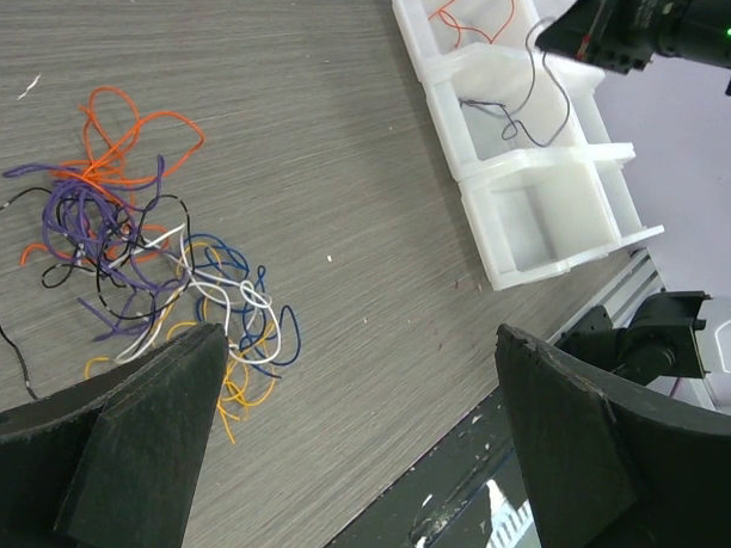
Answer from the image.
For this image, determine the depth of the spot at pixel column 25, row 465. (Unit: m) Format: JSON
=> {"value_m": 0.061}
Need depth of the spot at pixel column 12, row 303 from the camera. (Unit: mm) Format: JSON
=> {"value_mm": 270}
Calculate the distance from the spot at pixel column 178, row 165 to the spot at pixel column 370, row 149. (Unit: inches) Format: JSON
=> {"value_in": 7.5}
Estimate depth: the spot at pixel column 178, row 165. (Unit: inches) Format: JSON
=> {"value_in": 13.7}
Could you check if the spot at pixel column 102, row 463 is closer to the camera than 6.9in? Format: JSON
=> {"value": true}
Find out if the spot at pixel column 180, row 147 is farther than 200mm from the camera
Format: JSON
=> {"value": true}
